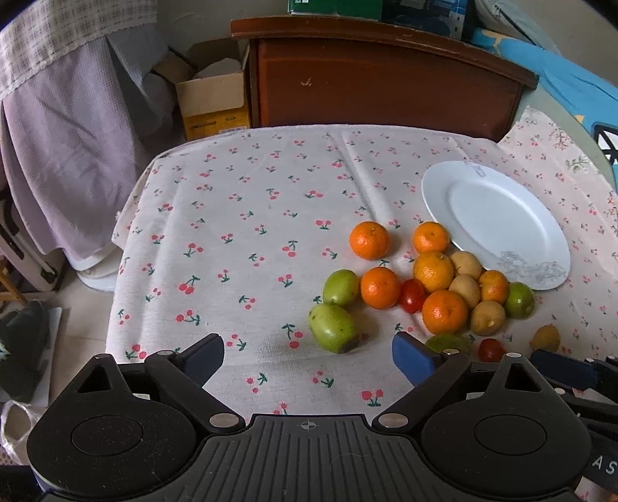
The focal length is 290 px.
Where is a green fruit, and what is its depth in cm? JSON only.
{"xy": [331, 324], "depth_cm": 17.0}
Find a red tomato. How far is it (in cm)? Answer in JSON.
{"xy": [413, 297], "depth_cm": 19.4}
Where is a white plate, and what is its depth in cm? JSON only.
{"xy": [492, 218], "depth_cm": 27.2}
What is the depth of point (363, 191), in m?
0.291
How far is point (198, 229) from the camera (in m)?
0.243
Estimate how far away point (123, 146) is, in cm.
37.6
